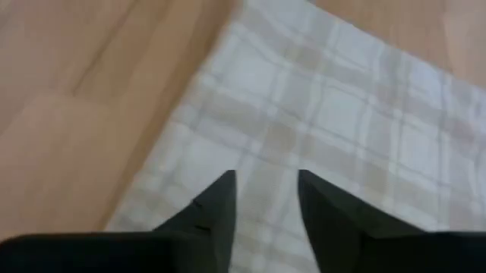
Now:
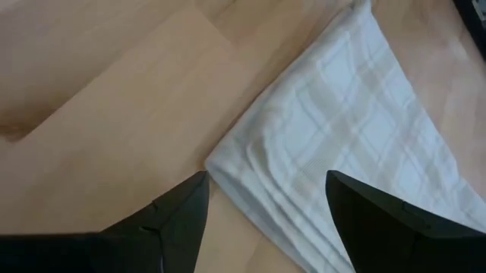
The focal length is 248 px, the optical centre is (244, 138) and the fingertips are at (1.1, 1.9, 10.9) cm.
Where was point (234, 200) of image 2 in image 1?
out of view
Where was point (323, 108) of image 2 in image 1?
[238, 125]
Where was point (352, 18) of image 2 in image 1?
[239, 6]
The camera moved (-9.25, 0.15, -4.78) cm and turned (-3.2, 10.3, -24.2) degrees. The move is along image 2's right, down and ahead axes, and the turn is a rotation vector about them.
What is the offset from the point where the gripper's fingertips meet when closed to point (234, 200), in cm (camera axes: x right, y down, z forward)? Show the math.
Match in image 1: out of view, so can't triangulate
Depth ≈ 15.8 cm
Right of the camera = (x - centre x) · depth / focal length = (234 - 244) · 15.8 / 248 = -0.6 cm
Down from the camera = (y - centre y) · depth / focal length = (200 - 138) · 15.8 / 248 = 4.0 cm
Offset = (right, down, depth) - fingertips = (-0.6, 4.0, 15.8) - (1.1, 1.9, 10.9) = (-1.7, 2.1, 4.9) cm
Would the fingertips close on that exact spot? no
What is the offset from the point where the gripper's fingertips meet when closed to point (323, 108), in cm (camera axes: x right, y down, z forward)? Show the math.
Match in image 1: (238, 125)
Lens distortion: small
Corrected for the turn = (238, 125) rotated by (3.2, -10.3, 24.2) degrees = (203, 100)
Shift in x = 203 - 323 = -120 px
Pixels from centre = 203 - 244 = -41 px
Depth = (focal length · move right - pixels from centre · move ahead) / shift = (248 · (-9.25) - (-41) · (-4.78)) / (-120) = (-2294 - 195.98) / (-120) = -2489.98 / (-120) = 20.7 cm
Right of the camera = (x - centre x) · depth / focal length = (323 - 244) · 20.7 / 248 = 6.6 cm
Down from the camera = (y - centre y) · depth / focal length = (108 - 138) · 20.7 / 248 = -2.5 cm
Offset = (right, down, depth) - fingertips = (6.6, -2.5, 20.7) - (1.1, 1.9, 10.9) = (5.5, -4.4, 9.8) cm
Would the fingertips close on that exact spot? no
